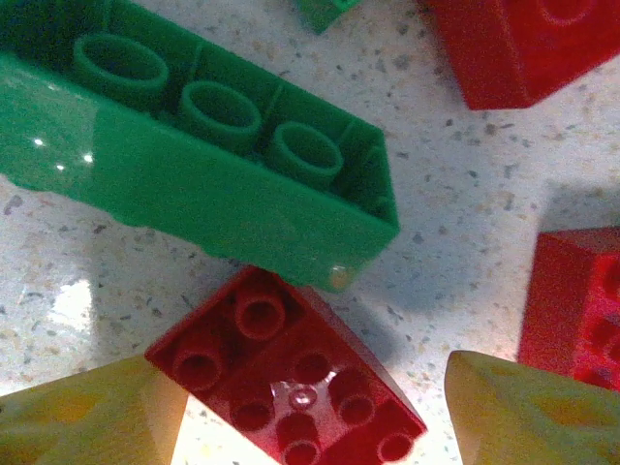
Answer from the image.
1. What's the distance from the claw tips to the long green lego @ (x=203, y=165)?
A. 21.4 cm
B. 6.2 cm
C. 11.5 cm
B. 6.2 cm
2. Please report the distance between the lens and the red lego @ (x=291, y=373).
A. 12.8 cm
B. 8.0 cm
C. 20.5 cm
D. 5.0 cm
B. 8.0 cm
3. How far apart sideways are the gripper tips and the red lego @ (x=291, y=373), and in what direction, in centimeters?
Left: 0.5 cm
